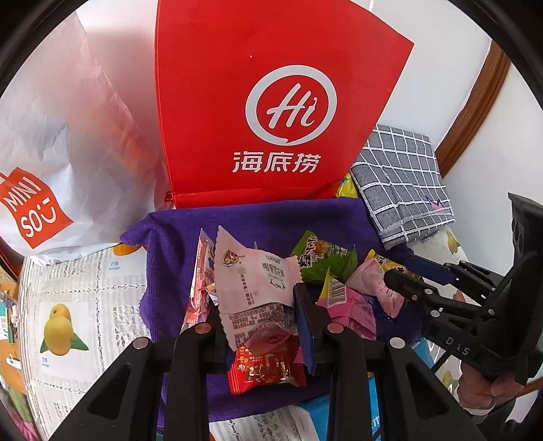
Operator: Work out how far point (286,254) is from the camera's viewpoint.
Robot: 9.8 inches from the camera.
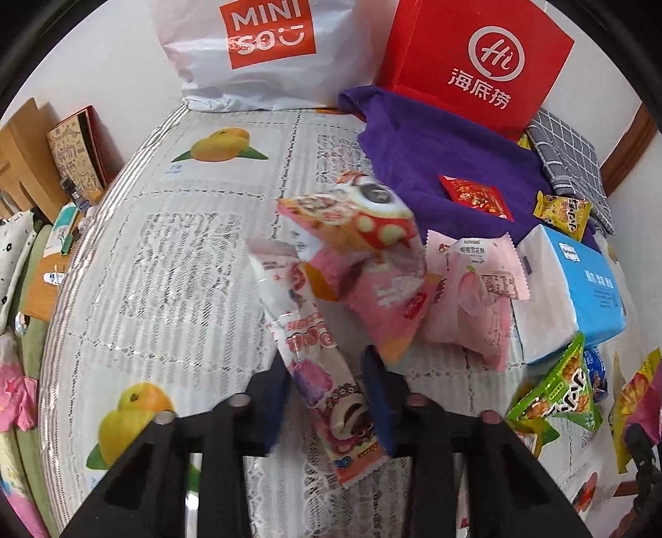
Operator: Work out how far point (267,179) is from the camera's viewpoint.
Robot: 7.2 inches from the camera.
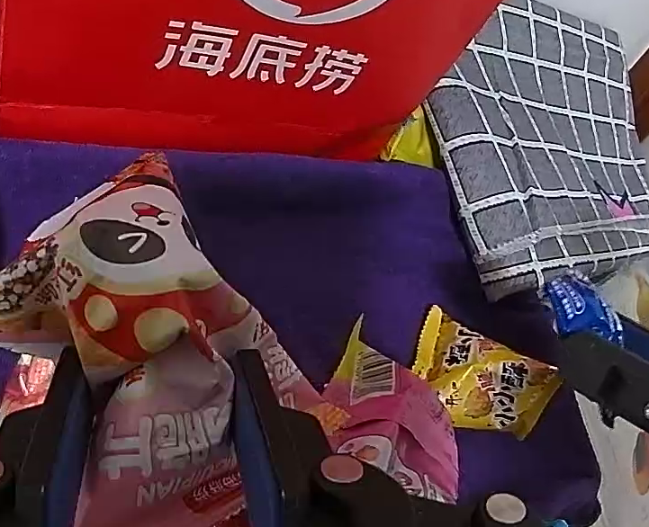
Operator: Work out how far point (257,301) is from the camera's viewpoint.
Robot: 10.4 inches from the camera.
